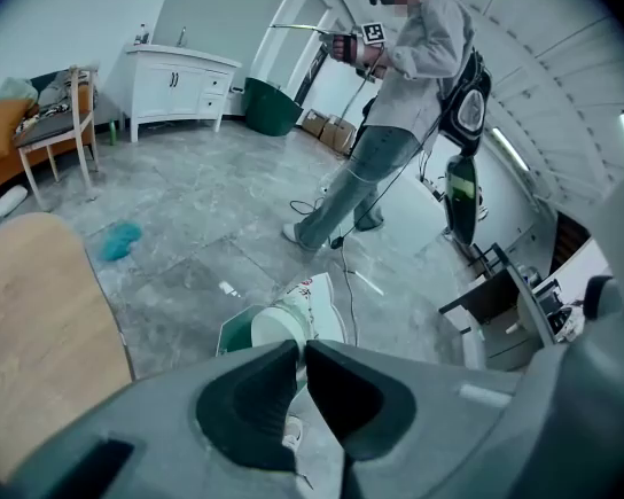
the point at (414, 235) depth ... 169.0 cm.
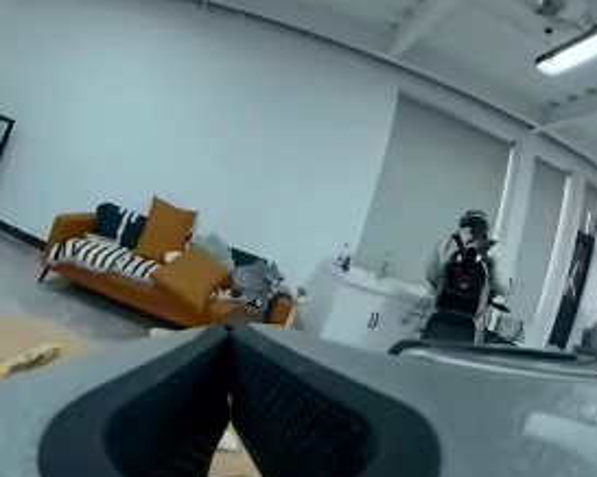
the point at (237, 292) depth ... 242.9 cm.
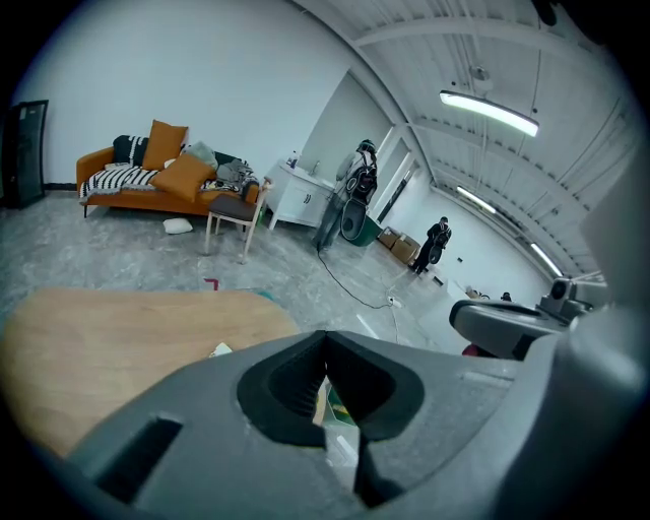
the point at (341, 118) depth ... 183.6 cm.
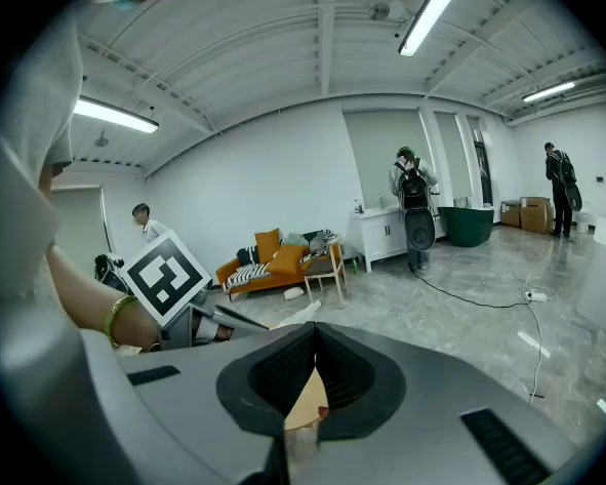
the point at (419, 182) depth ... 130.6 cm.
